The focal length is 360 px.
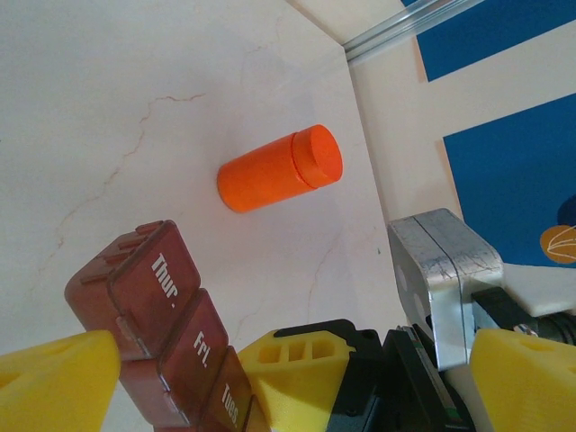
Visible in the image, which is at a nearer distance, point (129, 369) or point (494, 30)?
point (129, 369)

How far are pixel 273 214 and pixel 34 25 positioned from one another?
0.836ft

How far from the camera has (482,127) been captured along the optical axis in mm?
617

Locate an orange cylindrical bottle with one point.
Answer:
[279,168]

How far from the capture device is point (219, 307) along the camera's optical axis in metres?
0.304

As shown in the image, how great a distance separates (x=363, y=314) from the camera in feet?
1.673

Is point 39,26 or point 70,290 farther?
point 39,26

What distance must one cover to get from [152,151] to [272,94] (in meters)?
0.213

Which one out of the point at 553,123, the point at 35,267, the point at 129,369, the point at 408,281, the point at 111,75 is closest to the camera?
the point at 129,369

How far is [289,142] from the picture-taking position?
29.1 centimetres

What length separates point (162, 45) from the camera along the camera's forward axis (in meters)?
0.320

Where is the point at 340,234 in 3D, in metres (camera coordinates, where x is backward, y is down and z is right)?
(-0.510, 0.027, 0.075)

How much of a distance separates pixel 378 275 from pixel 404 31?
0.469 meters

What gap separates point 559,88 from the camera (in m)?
0.557

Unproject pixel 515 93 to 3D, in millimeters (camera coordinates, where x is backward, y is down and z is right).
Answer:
(-589, -206, 382)

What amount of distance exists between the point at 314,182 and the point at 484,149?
18.39 inches

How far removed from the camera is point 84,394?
80mm

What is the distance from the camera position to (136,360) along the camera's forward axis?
95mm
